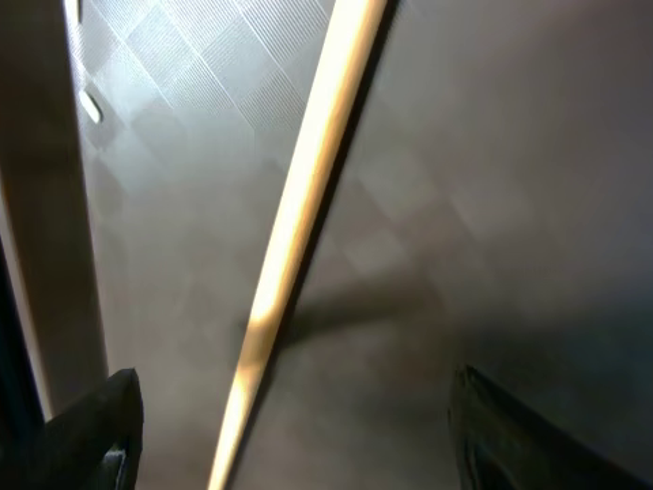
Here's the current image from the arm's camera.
the spot at pixel (110, 115) camera distance - 97 mm
the spot at pixel (168, 161) camera range - 99 mm
the spot at pixel (110, 115) / the spot at pixel (528, 214) distance - 91 mm
depth at the spot at pixel (449, 444) - 116 mm
